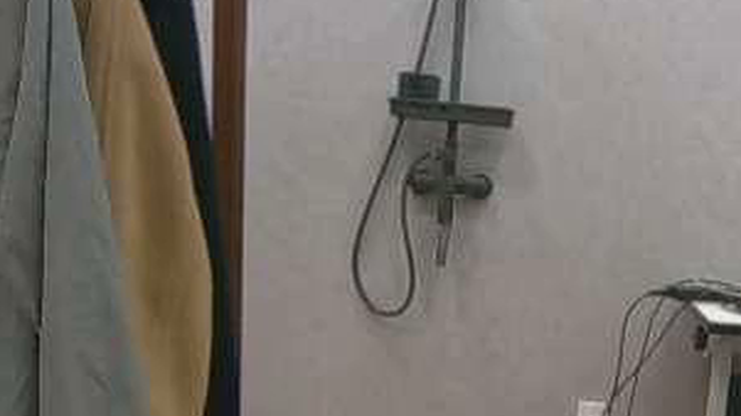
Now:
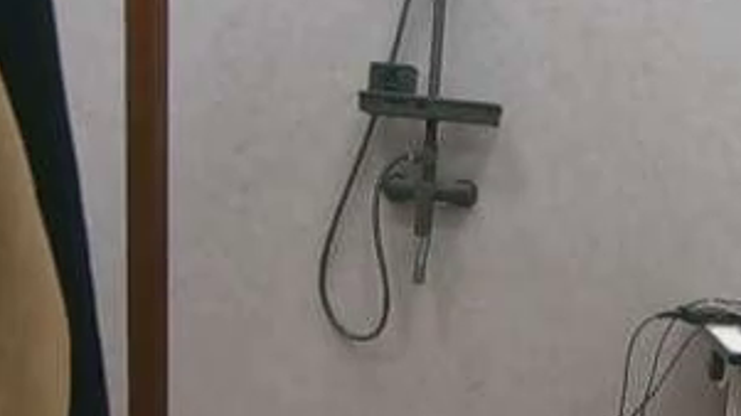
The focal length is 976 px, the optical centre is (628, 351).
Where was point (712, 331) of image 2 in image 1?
[697, 306]
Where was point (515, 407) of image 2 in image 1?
[525, 376]
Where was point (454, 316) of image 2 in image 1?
[471, 295]
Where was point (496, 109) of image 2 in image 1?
[508, 113]
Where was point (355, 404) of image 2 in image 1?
[384, 373]
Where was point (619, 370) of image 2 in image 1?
[616, 343]
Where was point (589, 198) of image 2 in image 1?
[590, 191]
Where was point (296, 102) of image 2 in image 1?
[334, 106]
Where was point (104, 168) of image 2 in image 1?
hidden
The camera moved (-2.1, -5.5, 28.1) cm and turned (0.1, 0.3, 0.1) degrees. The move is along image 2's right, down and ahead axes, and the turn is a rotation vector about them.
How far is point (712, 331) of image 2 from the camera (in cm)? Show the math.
Same point in image 1: (697, 306)
Lens distortion: small
Without the rotation = (697, 306) rotated by (-0.1, -0.3, -0.1) degrees = (692, 308)
Parallax in y = 308 - 331 = -23 px
Pixels from centre = 308 - 351 = -43 px
Depth = (focal length · move down - pixels from centre · move ahead) / parallax = (976 · (-5.5) - (-43) · 28.1) / (-23) = (-5368 - (-1208.3)) / (-23) = -4159.7 / (-23) = 180.9 cm
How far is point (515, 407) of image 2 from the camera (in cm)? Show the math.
Same point in image 1: (525, 376)
Lens distortion: small
Without the rotation = (525, 376) rotated by (-0.1, -0.3, -0.1) degrees = (520, 378)
Parallax in y = 378 - 407 = -29 px
Pixels from centre = 378 - 351 = 27 px
Depth = (focal length · move down - pixels from centre · move ahead) / parallax = (976 · (-5.5) - 27 · 28.1) / (-29) = (-5368 - 758.7) / (-29) = -6126.7 / (-29) = 211.3 cm
